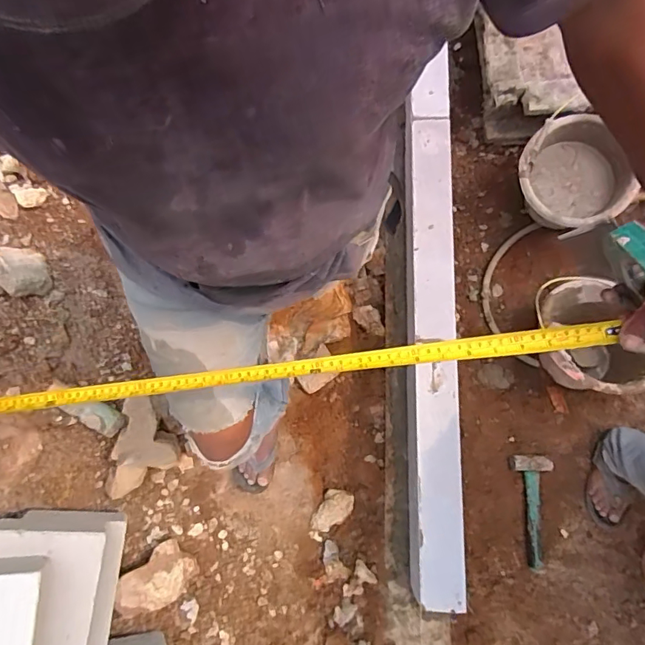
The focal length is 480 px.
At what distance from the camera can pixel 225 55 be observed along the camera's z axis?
0.657ft

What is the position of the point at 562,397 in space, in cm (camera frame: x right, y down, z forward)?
(67.8, 21.2, 134.2)

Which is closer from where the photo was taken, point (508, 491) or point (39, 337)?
point (39, 337)

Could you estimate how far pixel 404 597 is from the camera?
128.3 cm

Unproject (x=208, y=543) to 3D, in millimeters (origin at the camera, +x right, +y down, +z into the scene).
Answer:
(-291, 565, 1213)

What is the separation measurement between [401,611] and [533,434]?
604 mm

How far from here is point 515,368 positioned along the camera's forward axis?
138.3cm

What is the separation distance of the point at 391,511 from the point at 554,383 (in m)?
0.586

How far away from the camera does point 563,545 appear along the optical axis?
1.277m

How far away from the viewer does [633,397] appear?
4.389 feet

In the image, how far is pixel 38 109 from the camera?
8.77 inches

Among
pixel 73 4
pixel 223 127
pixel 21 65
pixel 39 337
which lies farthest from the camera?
pixel 39 337

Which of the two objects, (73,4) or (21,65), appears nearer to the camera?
(73,4)

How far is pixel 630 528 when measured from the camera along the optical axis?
1244mm

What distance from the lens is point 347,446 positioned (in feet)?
4.515

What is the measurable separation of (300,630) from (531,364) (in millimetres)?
963

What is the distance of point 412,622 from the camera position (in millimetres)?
1272

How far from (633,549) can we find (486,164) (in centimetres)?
117.6

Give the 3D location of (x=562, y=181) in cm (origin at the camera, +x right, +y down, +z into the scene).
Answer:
(68.2, -40.0, 135.3)

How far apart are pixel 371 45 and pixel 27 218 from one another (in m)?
1.129

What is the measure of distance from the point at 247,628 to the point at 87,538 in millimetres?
530

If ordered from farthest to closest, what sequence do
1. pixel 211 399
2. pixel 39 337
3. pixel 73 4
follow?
pixel 39 337
pixel 211 399
pixel 73 4
